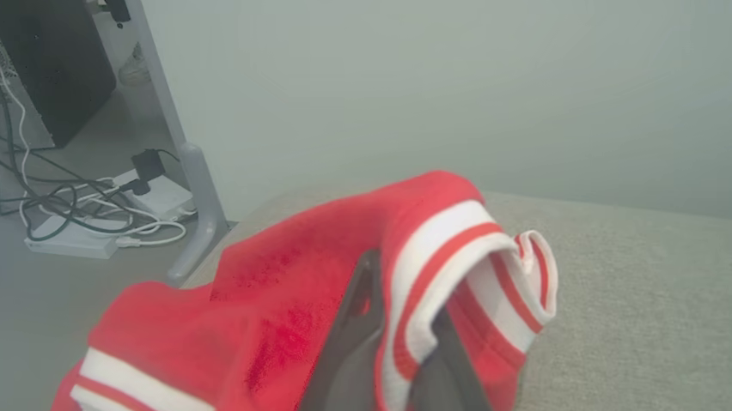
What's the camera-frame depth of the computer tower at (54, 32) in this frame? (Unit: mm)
About 1359 millimetres.
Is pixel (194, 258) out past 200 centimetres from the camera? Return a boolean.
False
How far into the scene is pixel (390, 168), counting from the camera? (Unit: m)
About 0.66 metres.
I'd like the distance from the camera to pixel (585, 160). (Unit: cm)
About 57 centimetres.
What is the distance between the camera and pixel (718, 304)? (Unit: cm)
About 24 centimetres.
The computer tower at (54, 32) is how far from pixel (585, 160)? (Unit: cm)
About 155 centimetres.
